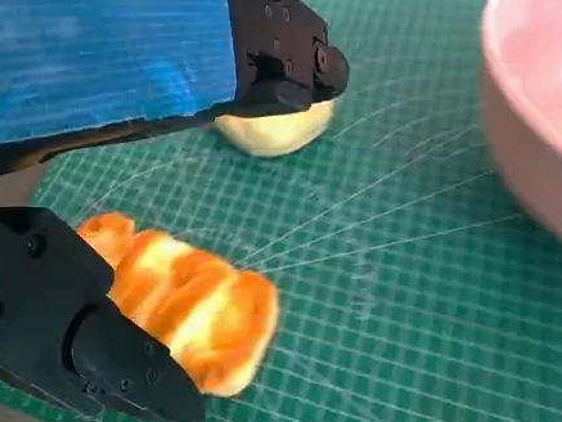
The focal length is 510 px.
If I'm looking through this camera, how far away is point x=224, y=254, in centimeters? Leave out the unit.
27.8
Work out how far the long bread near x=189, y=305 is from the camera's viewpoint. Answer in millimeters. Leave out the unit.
206
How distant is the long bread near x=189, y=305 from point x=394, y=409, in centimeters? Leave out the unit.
10.5
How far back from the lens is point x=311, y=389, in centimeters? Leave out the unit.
23.8
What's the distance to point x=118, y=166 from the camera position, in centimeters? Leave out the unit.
31.4
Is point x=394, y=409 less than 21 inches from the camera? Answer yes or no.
yes
